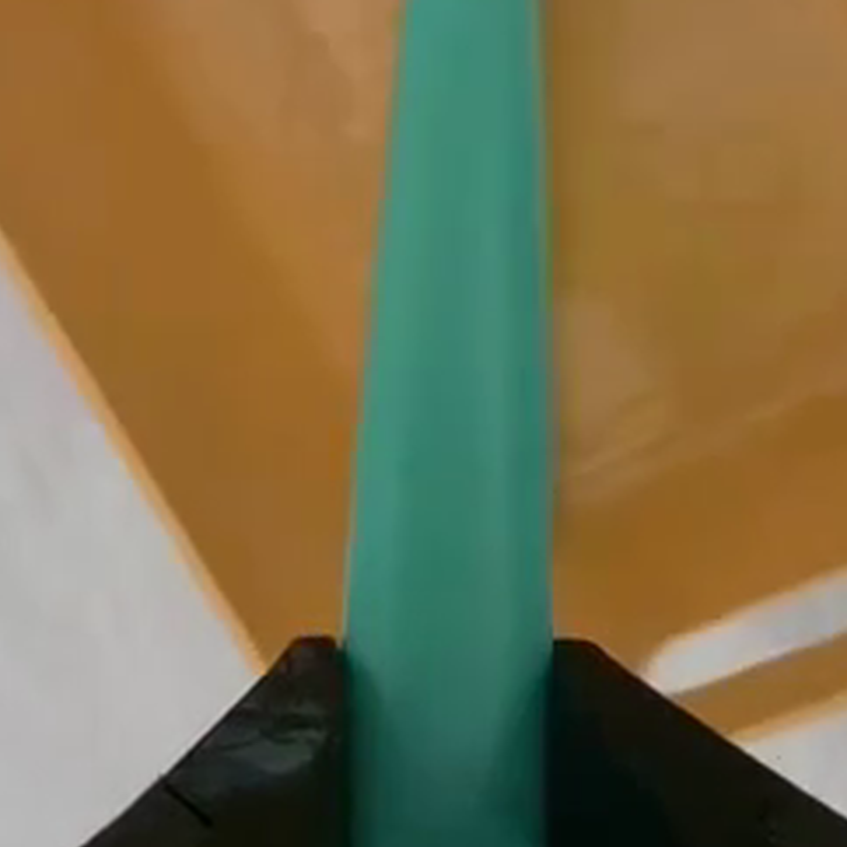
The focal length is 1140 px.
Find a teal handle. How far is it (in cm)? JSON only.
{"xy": [456, 463], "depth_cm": 10.1}
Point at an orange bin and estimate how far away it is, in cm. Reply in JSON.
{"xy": [789, 320], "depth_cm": 21.0}
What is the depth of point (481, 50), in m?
0.110
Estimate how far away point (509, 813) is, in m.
0.093
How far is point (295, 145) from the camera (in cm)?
21.2
